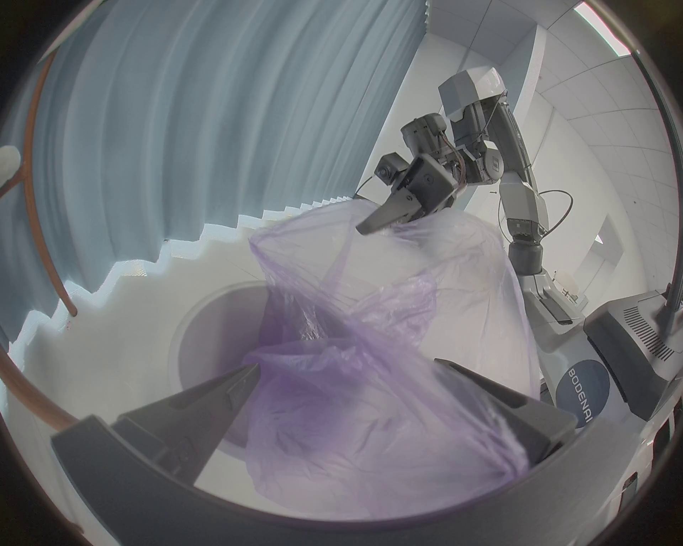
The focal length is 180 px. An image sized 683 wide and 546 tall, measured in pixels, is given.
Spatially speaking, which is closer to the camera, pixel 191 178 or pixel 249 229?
pixel 191 178

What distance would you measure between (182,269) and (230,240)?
0.872 feet

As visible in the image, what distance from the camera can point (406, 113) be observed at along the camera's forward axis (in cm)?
182.4

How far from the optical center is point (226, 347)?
255 millimetres

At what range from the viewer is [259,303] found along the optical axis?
0.269 meters

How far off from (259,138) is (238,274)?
0.604m

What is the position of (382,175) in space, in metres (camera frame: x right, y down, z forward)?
(0.053, -0.123, 0.210)

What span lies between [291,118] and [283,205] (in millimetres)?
517

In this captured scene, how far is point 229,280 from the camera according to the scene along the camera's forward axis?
543 millimetres

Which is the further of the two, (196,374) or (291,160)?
(291,160)

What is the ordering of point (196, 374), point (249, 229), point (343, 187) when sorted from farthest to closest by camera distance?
point (343, 187)
point (249, 229)
point (196, 374)

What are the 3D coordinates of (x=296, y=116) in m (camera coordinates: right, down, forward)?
(-0.215, -0.760, 0.707)

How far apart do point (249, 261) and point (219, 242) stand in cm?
17.3

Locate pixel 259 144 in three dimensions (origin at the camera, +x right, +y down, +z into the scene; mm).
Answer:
(-360, -577, 676)

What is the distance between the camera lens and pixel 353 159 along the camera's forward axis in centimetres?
170.7

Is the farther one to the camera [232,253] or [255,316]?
[232,253]

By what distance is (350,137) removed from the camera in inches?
52.65

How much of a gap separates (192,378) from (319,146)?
1301 mm

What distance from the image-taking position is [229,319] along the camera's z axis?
0.794 feet

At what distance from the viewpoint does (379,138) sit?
206.3cm

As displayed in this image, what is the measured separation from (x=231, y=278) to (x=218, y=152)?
0.474 meters

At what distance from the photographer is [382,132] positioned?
2.016 metres

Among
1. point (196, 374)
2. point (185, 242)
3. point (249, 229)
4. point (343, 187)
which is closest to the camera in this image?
point (196, 374)
